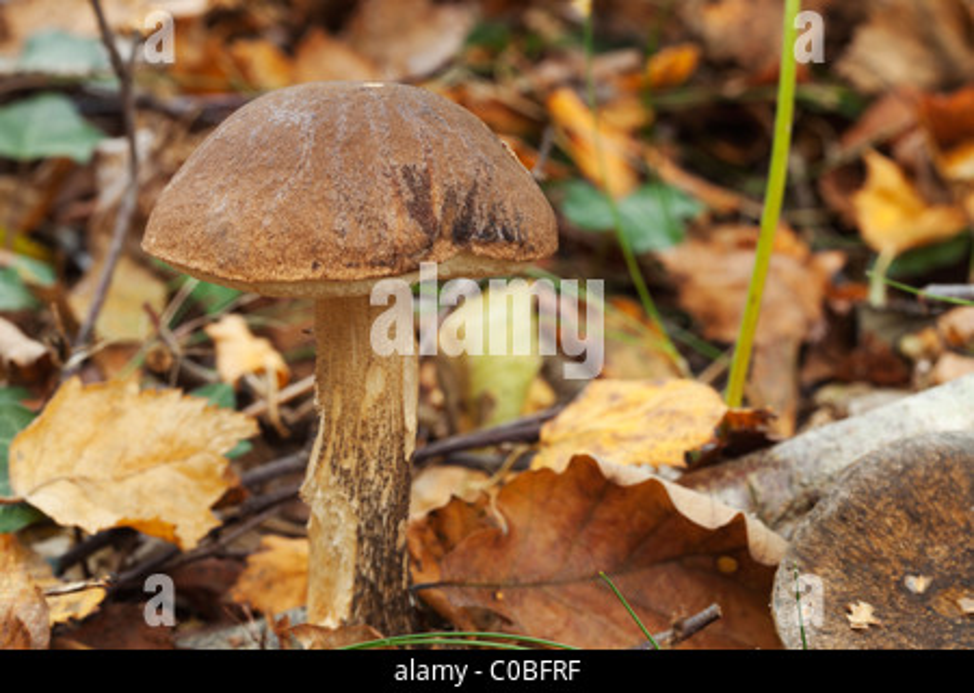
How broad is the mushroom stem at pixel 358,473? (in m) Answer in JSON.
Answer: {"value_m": 0.023}
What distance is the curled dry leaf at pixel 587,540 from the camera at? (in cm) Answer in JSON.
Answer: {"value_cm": 31.4}
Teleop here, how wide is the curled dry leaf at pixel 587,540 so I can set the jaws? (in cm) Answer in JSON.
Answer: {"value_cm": 4.2}
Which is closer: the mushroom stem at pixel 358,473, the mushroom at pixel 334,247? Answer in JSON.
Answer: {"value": "mushroom"}
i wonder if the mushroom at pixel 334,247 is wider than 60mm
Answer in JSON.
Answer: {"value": true}
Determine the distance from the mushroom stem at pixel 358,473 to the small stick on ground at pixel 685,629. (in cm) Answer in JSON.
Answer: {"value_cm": 8.0}
